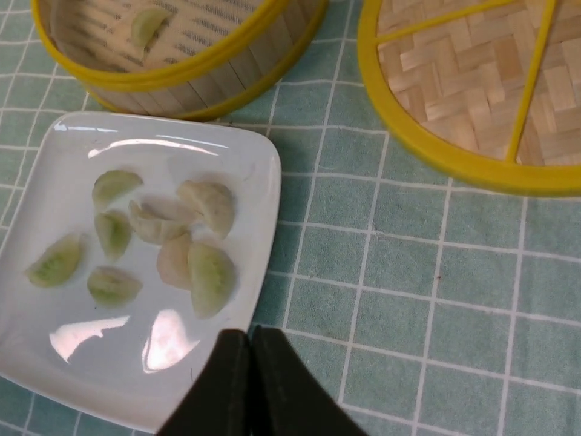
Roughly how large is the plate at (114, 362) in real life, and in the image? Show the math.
Real size ≈ 24.5 cm
Edge pixels: (76, 408), (189, 122)
Size in the image = √((189 - 76)² + (408 - 122)²) = 308 px
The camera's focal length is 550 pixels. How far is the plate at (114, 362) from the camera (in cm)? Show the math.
Distance = focal length × real size / size in the image = 550 × 24.5 / 308 = 43.8 cm
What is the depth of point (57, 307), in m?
0.467
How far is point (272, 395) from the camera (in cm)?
8.7
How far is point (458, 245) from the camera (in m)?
0.367
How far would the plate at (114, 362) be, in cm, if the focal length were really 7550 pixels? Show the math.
Distance = focal length × real size / size in the image = 7550 × 24.5 / 308 = 600.6 cm
